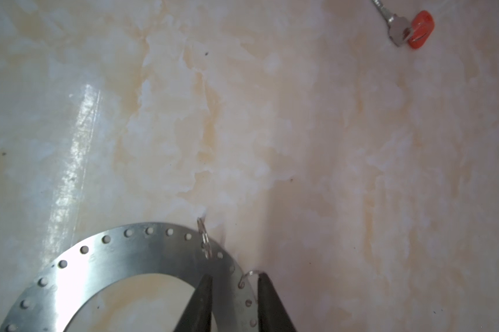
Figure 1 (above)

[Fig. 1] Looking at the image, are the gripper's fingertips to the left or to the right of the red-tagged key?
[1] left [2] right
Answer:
1
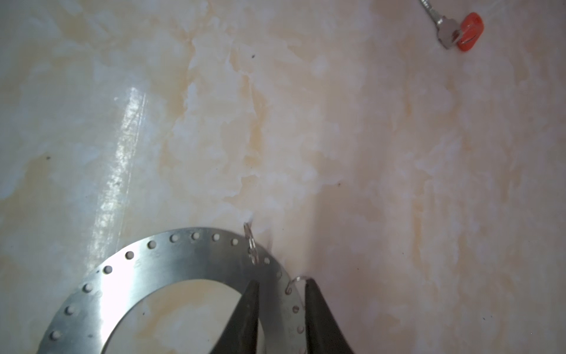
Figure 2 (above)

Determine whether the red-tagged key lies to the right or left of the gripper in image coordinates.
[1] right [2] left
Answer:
1
